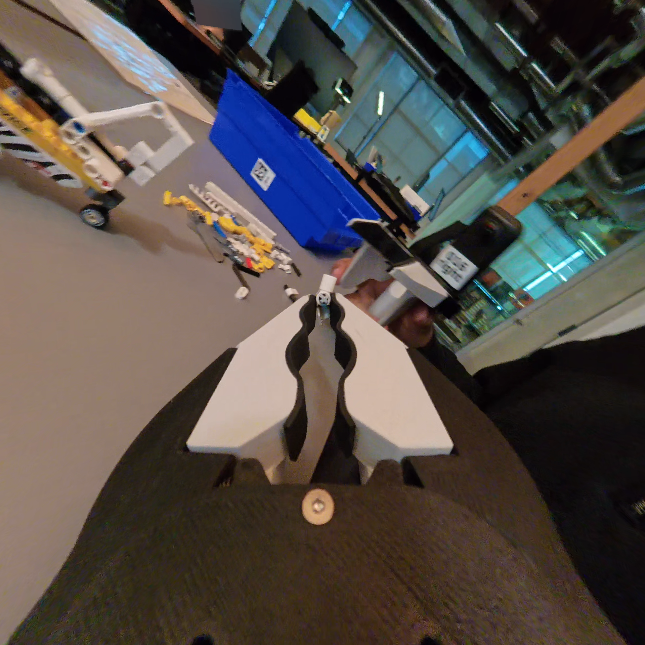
the blue bin at (286,167)/the white cylinder at (328,281) farther from lens = the blue bin
the grey table at (104,331) depth (from camera) = 14.6 cm
depth of the spot at (518,190) = 231.6 cm
the spot at (514,202) or the spot at (429,404) nearer camera = the spot at (429,404)
the spot at (36,27) distance from lens = 30.9 cm
the spot at (511,368) depth = 36.8 cm
camera range to the spot at (5,171) = 16.7 cm
depth at the spot at (217,231) = 28.6 cm
